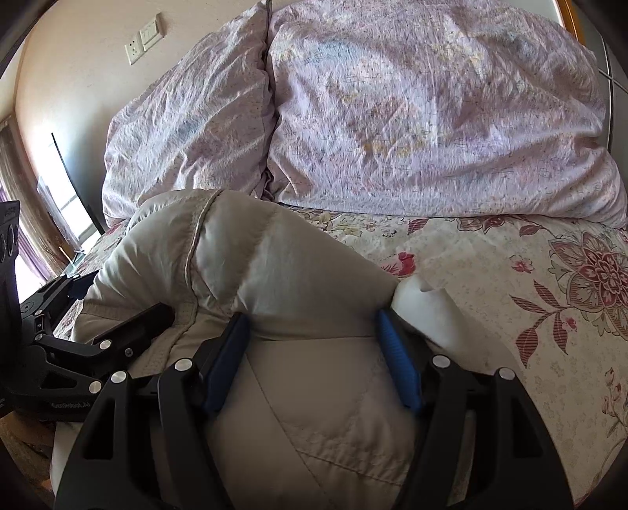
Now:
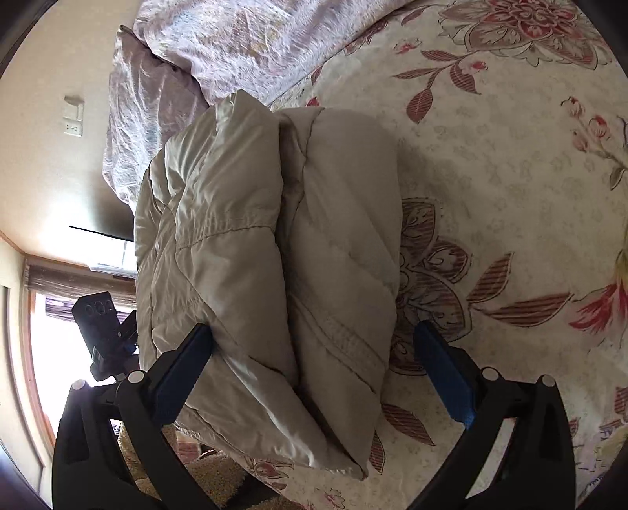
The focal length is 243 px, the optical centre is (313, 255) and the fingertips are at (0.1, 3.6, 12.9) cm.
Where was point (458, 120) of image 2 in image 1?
[550, 375]
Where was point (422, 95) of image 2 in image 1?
[529, 333]
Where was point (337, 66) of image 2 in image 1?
[445, 235]
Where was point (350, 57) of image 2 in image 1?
[462, 235]
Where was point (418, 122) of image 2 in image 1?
[525, 364]
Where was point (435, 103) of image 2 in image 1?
[538, 349]
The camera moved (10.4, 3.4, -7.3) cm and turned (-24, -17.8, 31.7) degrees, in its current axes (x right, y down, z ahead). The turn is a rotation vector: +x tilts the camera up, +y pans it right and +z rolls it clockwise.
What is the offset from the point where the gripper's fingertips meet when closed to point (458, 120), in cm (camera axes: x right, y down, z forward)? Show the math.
In image 1: (550, 375)
Lens distortion: too large to triangulate
Depth by eye ≈ 10.9 cm
Right of the camera ≈ 8.7 cm
Down from the camera ≈ -8.1 cm
Offset = (right, down, depth) - fingertips = (8.7, -8.1, 10.9) - (0.1, 3.6, 12.9) = (8.6, -11.7, -2.0) cm
Between the fingers? no
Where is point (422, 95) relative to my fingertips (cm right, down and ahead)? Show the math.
In image 1: (529, 333)
Lens distortion: too large to triangulate
Depth by eye ≈ 12.9 cm
Right of the camera ≈ 7.6 cm
Down from the camera ≈ -11.2 cm
Offset = (right, down, depth) - fingertips = (7.6, -11.2, 12.9) - (0.1, 3.6, 12.9) = (7.5, -14.8, 0.0) cm
Between the fingers? no
